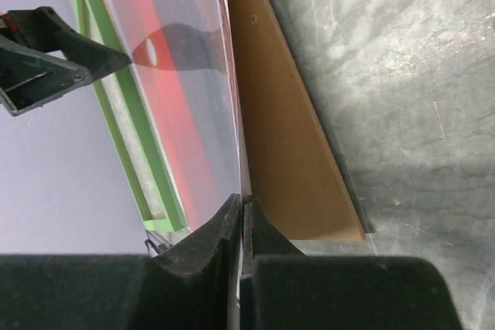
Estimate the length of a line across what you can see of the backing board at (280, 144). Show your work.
Physical size ≈ 12.4 cm
Edges: (231, 24), (320, 239)
Apparent size = sqrt((320 - 231)^2 + (239 - 24)^2) = 233 px
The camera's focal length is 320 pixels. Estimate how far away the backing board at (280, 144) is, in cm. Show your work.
Depth = focal length * physical size / apparent size = 320 * 12.4 / 233 = 17.0 cm
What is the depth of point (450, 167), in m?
0.101
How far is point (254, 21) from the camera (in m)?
0.157
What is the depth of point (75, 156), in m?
0.799
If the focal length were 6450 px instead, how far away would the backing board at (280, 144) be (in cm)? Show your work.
Depth = focal length * physical size / apparent size = 6450 * 12.4 / 233 = 343.3 cm
